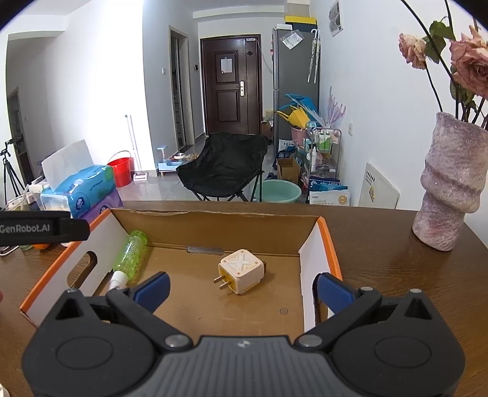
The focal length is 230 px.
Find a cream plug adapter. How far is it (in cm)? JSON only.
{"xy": [241, 270], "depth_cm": 26.2}
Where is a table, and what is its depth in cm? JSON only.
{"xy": [381, 244], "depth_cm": 34.0}
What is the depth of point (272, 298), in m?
0.265
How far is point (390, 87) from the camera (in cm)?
82.6
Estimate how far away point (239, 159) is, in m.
1.529
